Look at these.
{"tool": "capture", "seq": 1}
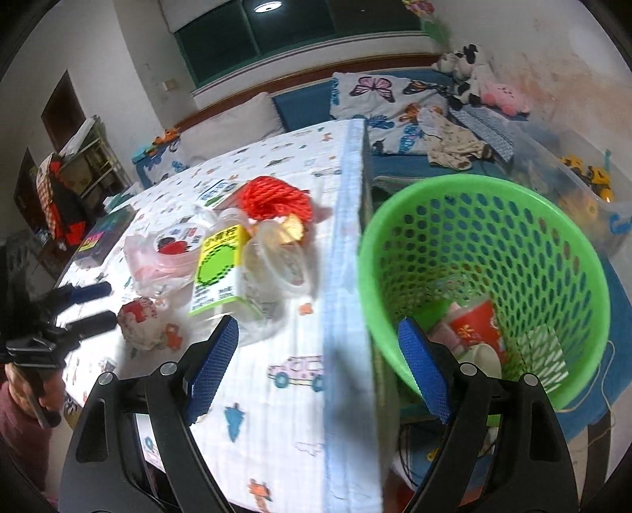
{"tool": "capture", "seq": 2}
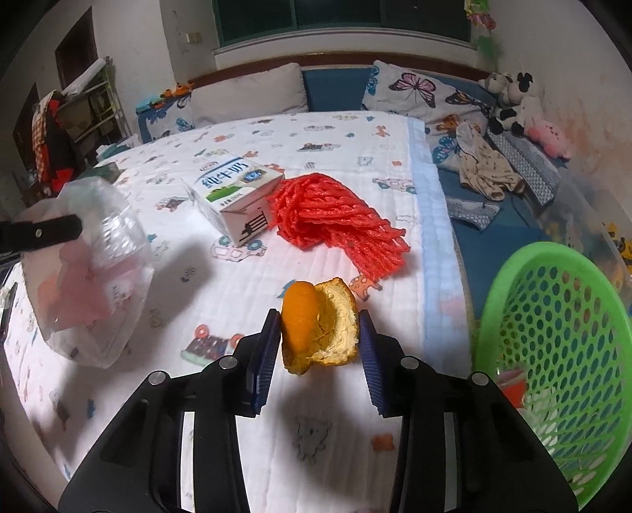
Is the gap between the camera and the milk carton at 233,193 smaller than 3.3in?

No.

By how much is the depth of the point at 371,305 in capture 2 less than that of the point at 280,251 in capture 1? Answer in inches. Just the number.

2.0

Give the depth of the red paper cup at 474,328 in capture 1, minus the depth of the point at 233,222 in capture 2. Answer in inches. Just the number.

3.8

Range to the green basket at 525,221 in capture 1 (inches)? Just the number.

8.7

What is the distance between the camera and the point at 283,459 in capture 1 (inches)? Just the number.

4.6

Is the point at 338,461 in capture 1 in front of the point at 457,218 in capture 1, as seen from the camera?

Yes.

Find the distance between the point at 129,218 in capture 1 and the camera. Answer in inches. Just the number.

21.1

